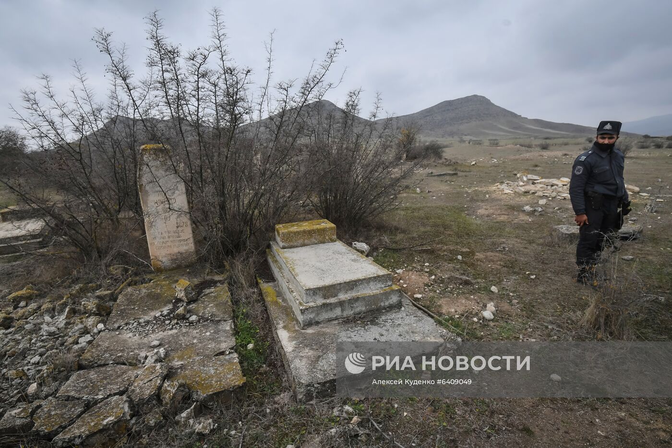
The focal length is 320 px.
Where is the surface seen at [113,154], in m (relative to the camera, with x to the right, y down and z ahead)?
(-3.48, -1.08, 5.02)

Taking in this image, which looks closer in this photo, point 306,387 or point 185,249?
point 306,387

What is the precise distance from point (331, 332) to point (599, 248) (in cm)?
335

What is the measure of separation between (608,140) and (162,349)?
16.2 feet

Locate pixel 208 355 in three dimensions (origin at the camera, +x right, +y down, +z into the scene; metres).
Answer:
(-1.07, 1.10, 2.70)

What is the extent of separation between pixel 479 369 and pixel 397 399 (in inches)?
30.2

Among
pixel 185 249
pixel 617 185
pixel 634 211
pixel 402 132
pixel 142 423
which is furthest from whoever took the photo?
pixel 402 132

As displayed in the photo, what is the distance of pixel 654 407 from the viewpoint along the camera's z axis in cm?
218

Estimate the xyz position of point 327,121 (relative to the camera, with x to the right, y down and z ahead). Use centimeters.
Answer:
(-15, -183, 571)

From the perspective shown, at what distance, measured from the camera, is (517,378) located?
250 cm

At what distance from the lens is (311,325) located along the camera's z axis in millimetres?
3023

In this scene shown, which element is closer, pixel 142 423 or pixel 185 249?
pixel 142 423

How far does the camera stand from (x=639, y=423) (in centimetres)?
205

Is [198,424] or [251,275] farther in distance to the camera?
[251,275]

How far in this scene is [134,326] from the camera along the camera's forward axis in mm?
3125

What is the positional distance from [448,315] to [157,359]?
274cm

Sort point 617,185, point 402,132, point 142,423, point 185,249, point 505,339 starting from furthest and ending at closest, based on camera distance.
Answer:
point 402,132
point 185,249
point 617,185
point 505,339
point 142,423

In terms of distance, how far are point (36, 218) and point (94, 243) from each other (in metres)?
1.56

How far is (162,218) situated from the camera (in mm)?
4211

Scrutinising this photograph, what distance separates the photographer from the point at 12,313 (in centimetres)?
344

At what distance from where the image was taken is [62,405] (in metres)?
2.14

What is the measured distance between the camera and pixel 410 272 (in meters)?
4.48

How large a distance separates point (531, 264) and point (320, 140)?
3755 millimetres
